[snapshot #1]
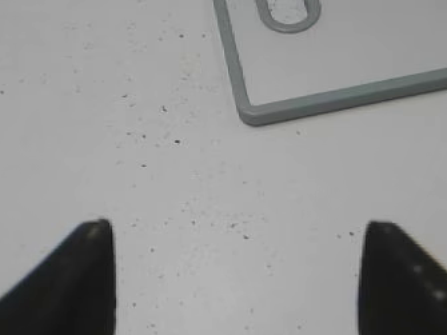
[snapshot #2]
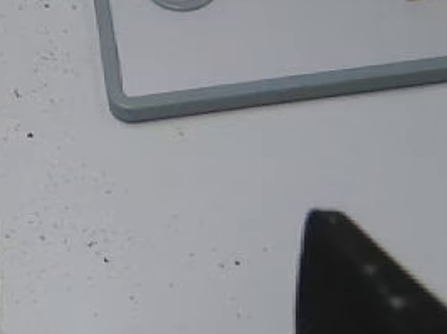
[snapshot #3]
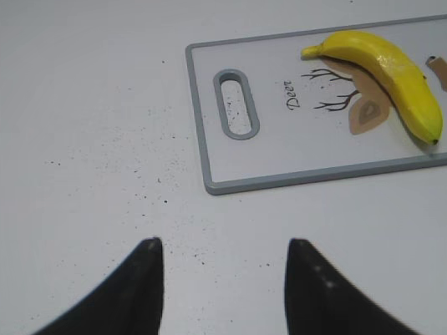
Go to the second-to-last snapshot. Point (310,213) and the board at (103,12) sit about 14.9 cm from each other.
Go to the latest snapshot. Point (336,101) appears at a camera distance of 45.5 cm.
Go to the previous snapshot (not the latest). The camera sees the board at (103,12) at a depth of 42.0 cm.
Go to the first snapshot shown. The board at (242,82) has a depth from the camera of 39.8 cm.
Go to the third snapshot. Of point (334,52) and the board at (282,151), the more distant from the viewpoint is point (334,52).
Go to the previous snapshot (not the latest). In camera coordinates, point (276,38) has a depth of 41.4 cm.
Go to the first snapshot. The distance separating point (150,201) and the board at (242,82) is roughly 9.2 cm.
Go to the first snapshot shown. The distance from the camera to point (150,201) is 37.2 cm.
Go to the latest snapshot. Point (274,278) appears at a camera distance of 34.5 cm.
